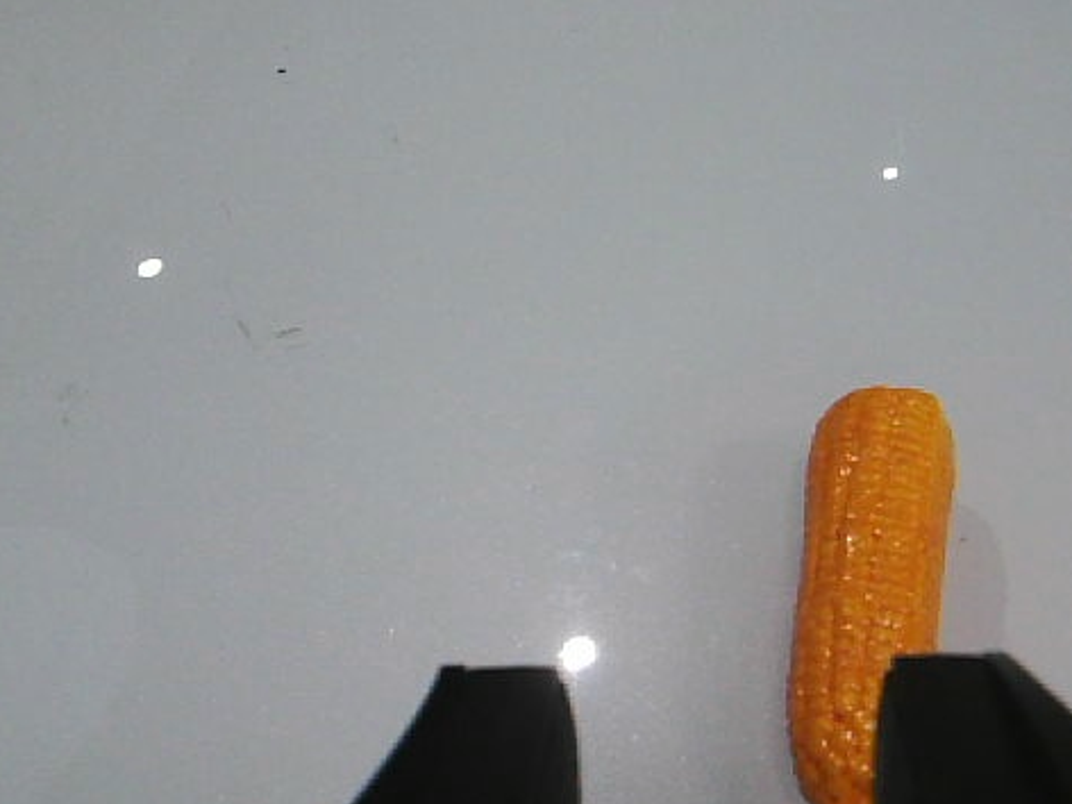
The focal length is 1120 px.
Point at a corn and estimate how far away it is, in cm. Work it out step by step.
Location: (880, 464)
Edges: (798, 604), (938, 616)
Size in the image = √((938 - 798)² + (616 - 604)²) = 141 px
Actual size ≈ 3.8 cm
Depth = focal length × actual size / size in the image = 1120 × 3.8 / 141 = 30.2 cm
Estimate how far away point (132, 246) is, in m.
0.527
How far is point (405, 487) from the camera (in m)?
0.404
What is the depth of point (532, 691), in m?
0.097
